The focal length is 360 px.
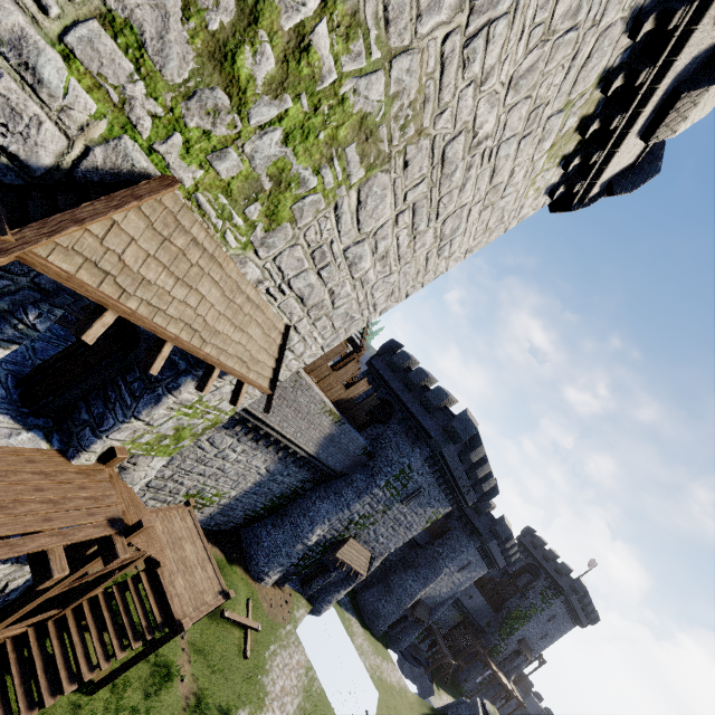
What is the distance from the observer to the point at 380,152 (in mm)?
5445

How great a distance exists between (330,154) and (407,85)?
1.34 m

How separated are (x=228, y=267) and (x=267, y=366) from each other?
2860 mm

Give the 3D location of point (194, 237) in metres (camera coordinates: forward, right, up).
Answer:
(4.66, -2.12, 1.57)

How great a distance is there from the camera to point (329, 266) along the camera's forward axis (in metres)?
7.06

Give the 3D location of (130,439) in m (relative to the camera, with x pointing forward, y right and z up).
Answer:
(8.09, -5.14, -1.86)

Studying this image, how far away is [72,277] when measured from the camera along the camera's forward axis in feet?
11.1

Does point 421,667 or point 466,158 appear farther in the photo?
point 421,667

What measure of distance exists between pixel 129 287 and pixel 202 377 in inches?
94.4

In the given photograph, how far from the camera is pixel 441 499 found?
28297 mm

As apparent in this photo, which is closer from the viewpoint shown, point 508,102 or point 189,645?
point 508,102

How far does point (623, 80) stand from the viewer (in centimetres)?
742

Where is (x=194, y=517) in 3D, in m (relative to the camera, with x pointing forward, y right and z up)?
(14.86, -6.76, -6.66)

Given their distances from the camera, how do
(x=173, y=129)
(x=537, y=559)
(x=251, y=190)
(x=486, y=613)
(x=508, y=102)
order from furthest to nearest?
1. (x=537, y=559)
2. (x=486, y=613)
3. (x=508, y=102)
4. (x=251, y=190)
5. (x=173, y=129)

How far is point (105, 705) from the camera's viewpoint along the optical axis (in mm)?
10906

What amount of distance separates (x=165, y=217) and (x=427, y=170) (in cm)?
448

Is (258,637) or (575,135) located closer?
(575,135)

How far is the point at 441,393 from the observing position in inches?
982

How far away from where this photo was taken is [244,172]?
445 centimetres

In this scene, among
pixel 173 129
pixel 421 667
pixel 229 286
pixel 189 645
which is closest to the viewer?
pixel 173 129

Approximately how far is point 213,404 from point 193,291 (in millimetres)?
4756

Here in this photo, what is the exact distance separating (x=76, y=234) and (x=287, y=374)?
22.9 ft

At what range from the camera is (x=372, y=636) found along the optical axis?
35.3 metres
